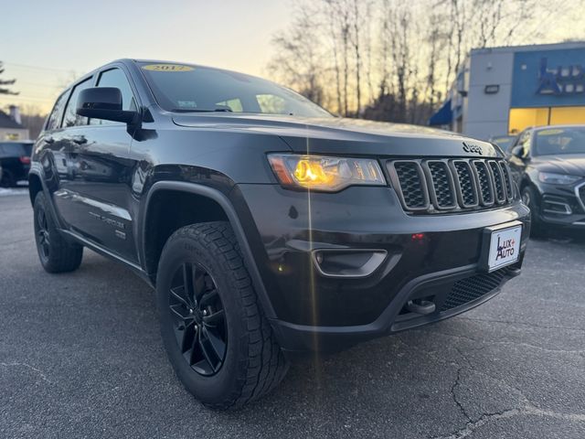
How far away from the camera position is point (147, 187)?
7.37 ft

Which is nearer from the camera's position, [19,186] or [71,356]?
[71,356]

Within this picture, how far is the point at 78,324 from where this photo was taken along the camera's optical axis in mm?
3012

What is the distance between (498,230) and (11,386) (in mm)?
2467

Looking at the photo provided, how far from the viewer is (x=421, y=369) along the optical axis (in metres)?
2.38

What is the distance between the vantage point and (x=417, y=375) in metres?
2.31

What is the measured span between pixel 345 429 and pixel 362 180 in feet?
3.44

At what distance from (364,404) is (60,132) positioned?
10.6 ft

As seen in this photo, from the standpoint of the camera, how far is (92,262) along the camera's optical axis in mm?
4656

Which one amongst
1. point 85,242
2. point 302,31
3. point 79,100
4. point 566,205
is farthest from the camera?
point 302,31

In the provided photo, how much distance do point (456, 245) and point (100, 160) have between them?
7.25 ft

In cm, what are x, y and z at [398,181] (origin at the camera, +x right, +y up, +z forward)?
(41, 15, 172)

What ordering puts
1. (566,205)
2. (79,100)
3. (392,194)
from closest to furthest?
(392,194) → (79,100) → (566,205)

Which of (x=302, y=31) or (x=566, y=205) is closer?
(x=566, y=205)

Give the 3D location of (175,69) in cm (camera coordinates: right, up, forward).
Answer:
(-78, 100, 295)

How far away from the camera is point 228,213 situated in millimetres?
1763

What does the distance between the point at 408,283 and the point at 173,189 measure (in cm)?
114

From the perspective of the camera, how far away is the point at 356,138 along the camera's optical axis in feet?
5.71

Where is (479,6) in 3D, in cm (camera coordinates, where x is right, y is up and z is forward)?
(1175, 1336, 2780)

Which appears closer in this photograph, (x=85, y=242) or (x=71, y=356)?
(x=71, y=356)

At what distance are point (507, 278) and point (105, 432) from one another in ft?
6.65

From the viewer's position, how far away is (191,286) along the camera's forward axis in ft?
6.79

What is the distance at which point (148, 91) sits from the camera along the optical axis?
2.55m
